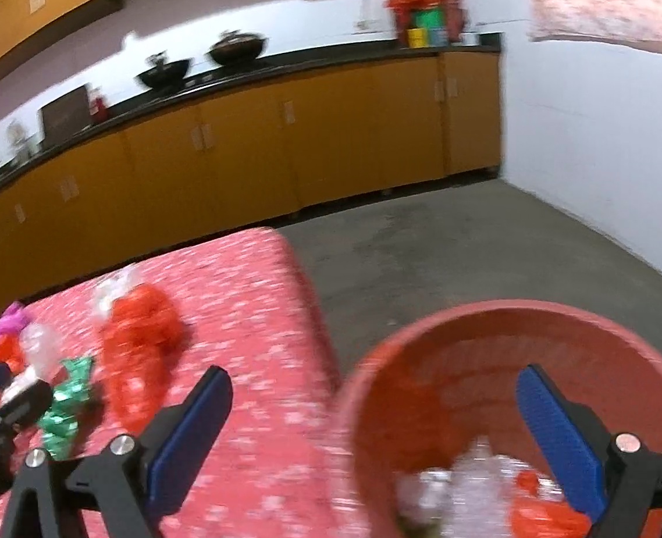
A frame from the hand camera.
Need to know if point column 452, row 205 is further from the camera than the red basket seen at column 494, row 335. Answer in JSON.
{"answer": true}

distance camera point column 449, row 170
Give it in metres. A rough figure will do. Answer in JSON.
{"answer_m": 1.78}

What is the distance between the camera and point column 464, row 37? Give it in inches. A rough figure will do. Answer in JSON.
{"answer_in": 63}

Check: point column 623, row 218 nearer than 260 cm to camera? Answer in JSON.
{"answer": true}

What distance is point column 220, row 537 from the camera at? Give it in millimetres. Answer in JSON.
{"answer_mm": 161}

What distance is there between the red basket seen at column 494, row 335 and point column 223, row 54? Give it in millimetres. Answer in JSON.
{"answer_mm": 1727}

